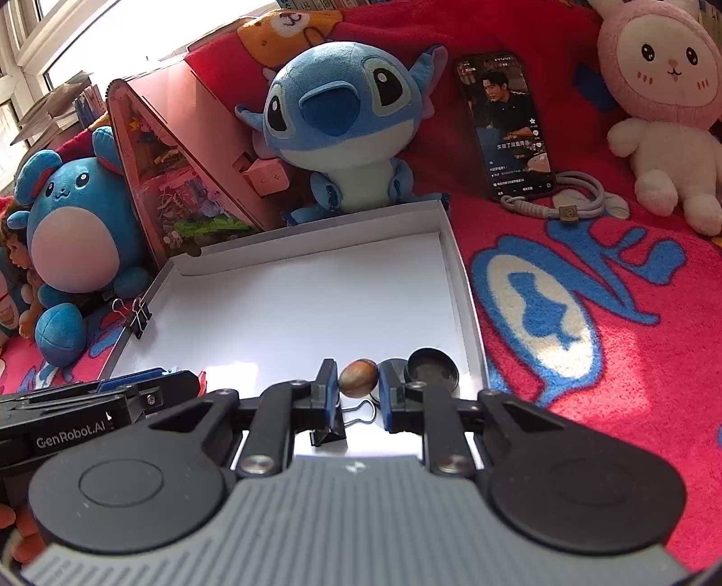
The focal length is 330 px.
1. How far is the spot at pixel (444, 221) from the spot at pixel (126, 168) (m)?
0.324 m
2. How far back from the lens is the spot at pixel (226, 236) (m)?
0.340 m
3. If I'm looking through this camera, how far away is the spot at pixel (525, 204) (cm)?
29.1 cm
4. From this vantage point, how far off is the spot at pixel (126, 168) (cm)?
27.9 cm
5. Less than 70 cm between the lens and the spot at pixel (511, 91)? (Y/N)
Y
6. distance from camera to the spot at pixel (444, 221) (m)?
0.266 m
